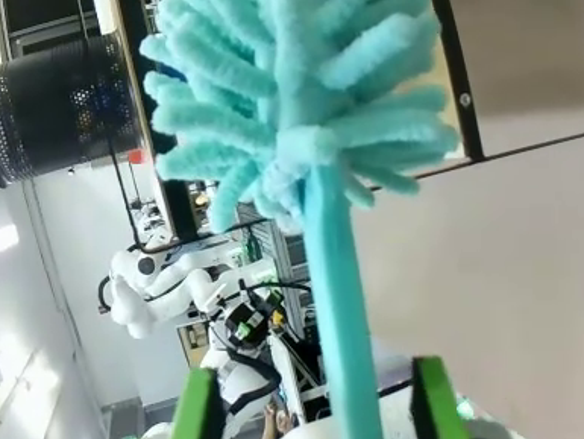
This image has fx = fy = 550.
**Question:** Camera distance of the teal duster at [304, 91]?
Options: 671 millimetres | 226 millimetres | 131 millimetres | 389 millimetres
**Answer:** 131 millimetres

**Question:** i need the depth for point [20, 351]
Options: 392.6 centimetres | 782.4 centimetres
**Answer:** 392.6 centimetres

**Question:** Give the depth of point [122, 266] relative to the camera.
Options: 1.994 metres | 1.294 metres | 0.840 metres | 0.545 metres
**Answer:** 1.994 metres

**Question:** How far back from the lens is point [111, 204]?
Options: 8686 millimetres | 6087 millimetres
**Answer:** 6087 millimetres

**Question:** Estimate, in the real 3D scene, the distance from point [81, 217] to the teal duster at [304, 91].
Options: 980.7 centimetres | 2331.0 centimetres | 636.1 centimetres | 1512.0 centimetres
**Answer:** 636.1 centimetres

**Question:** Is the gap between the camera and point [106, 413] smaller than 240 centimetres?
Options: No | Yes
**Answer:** No

